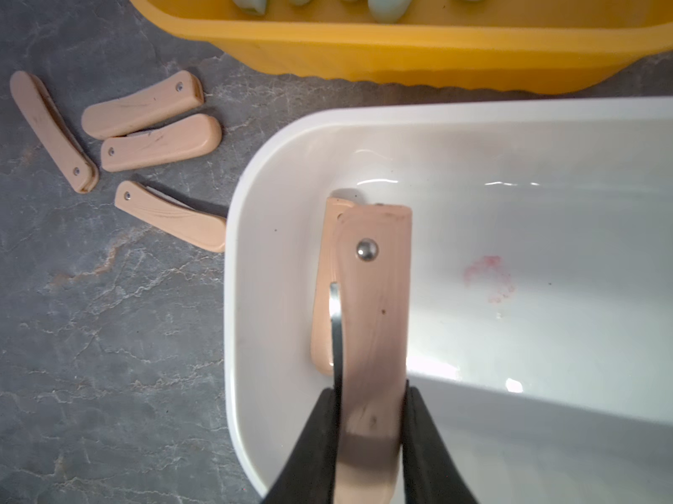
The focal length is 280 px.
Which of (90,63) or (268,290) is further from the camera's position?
(90,63)

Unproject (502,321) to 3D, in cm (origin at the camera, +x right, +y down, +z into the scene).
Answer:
(9.0, 3.5, 14.5)

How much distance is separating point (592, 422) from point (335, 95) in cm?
21.6

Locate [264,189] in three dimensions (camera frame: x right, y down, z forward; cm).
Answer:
(-3.0, -2.5, 12.3)

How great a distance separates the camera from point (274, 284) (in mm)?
148

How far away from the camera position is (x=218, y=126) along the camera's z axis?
0.614ft

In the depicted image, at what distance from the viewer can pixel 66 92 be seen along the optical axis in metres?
0.23

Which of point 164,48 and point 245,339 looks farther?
point 164,48

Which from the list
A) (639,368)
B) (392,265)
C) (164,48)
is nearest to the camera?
(392,265)

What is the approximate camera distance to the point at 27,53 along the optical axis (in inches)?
9.57

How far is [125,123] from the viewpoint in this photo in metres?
0.21

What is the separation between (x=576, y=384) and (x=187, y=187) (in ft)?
0.86

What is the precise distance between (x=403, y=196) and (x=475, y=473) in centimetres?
15.5

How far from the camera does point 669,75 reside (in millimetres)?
112

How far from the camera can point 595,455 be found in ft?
0.45

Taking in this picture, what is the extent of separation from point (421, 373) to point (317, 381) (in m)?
0.06

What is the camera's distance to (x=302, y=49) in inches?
4.67

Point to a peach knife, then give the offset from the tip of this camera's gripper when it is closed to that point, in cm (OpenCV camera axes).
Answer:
[375, 306], offset (0.1, -3.5, -1.7)
